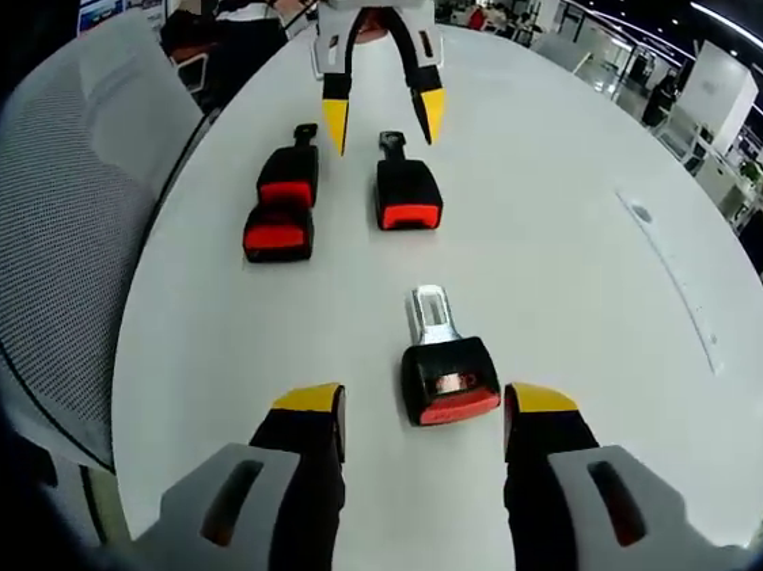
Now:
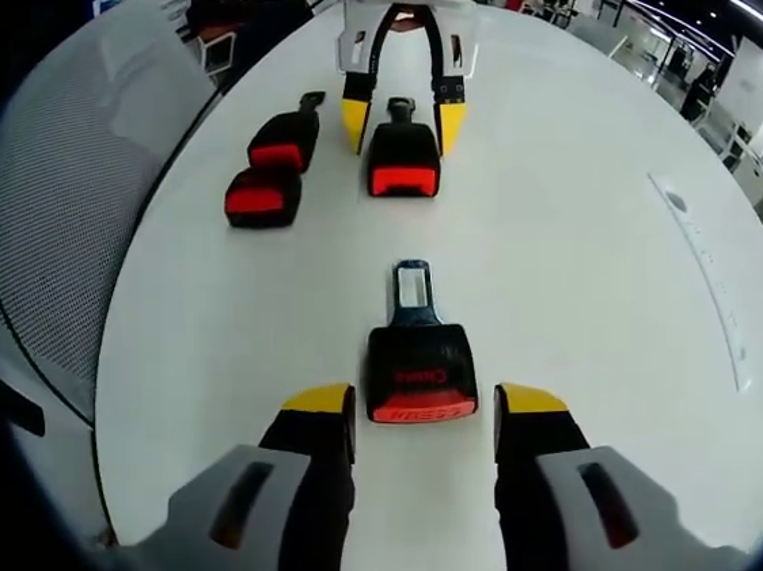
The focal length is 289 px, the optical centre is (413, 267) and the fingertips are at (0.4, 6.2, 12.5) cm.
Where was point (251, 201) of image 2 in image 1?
[271, 237]
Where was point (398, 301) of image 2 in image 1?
[421, 322]
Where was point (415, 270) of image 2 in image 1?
[431, 294]
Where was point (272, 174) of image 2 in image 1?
[286, 210]
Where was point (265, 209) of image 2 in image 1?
[285, 245]
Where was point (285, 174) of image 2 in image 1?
[299, 210]
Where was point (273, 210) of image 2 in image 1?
[293, 246]
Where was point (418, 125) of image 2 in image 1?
[413, 161]
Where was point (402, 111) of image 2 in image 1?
[394, 146]
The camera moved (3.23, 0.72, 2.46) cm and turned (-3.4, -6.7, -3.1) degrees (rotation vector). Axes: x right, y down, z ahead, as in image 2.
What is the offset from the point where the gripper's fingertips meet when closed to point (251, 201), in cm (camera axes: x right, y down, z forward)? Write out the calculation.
In image 1: (271, 237)
Lens distortion: too large to triangulate
Depth ≈ 16.5 cm
Right of the camera ≈ -10.6 cm
Down from the camera ≈ -4.3 cm
Offset = (right, down, depth) - fingertips = (-10.6, -4.3, 16.5) - (0.4, 6.2, 12.5) = (-11.0, -10.5, 4.0) cm
Between the fingers? no
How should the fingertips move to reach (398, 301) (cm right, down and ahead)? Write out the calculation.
In image 1: (421, 322)
Lens distortion: small
With the camera's turn undone = (421, 322) rotated by (3.4, 6.7, 3.1) degrees = (452, 306)
Shift in x = 452 - 398 = 54 px
Pixels from centre = 452 - 413 = 39 px
Depth = (focal length · move right - pixels from centre · move ahead) / shift = (289 · 3.23 - 39 · 2.46) / 54 = (933.47 - 95.94) / 54 = 837.53 / 54 = 15.5 cm
Right of the camera = (x - centre x) · depth / focal length = (398 - 413) · 15.5 / 289 = -0.8 cm
Down from the camera = (y - centre y) · depth / focal length = (301 - 267) · 15.5 / 289 = 1.8 cm
Offset = (right, down, depth) - fingertips = (-0.8, 1.8, 15.5) - (0.4, 6.2, 12.5) = (-1.2, -4.4, 3.0) cm
Between the fingers? no
